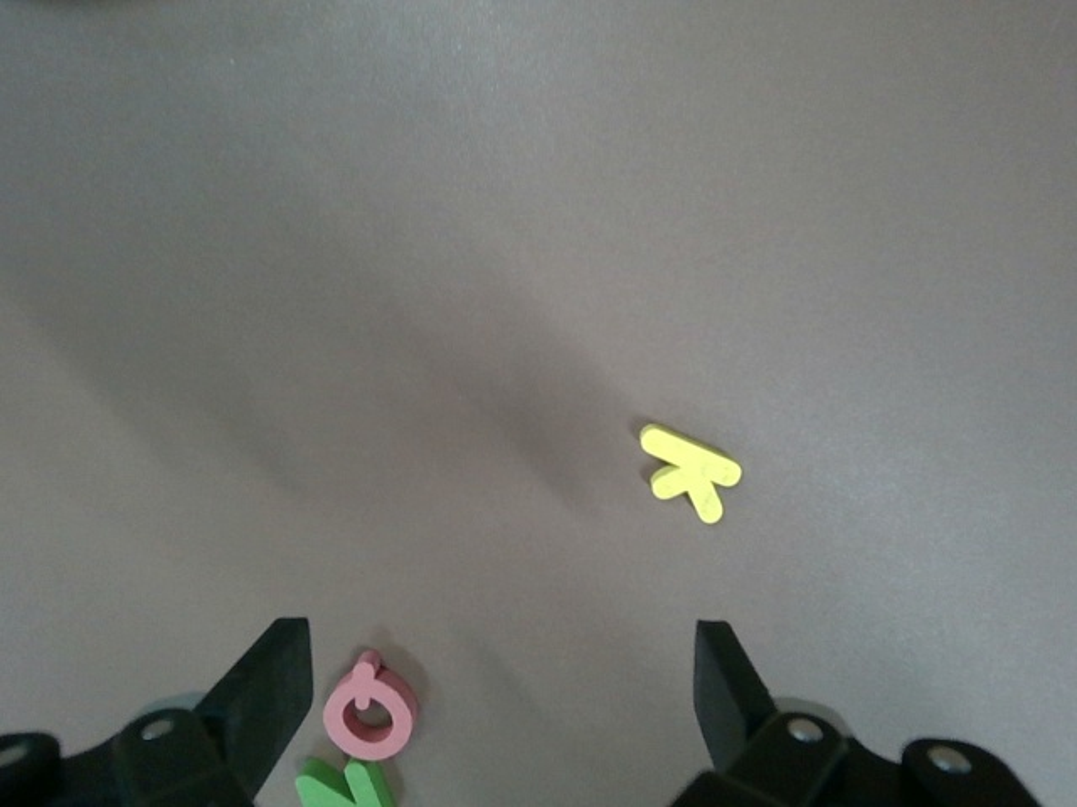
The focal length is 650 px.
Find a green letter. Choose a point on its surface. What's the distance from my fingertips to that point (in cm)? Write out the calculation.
Where the fingertips would meet: at (502, 657), depth ≈ 16.4 cm
Green letter: at (345, 784), depth ≈ 24.3 cm
Forward = object depth − fingertip depth = 24.3 − 16.4 = 7.9 cm
Right of the fingertips ≈ -6.4 cm
Down from the fingertips ≈ 7.8 cm
Total distance = √(forward² + right² + down²) = √(7.9² + (-6.4)² + 7.8²) = 12.8 cm
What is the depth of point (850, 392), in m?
0.206
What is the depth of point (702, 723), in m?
0.142
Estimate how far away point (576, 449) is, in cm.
21.7
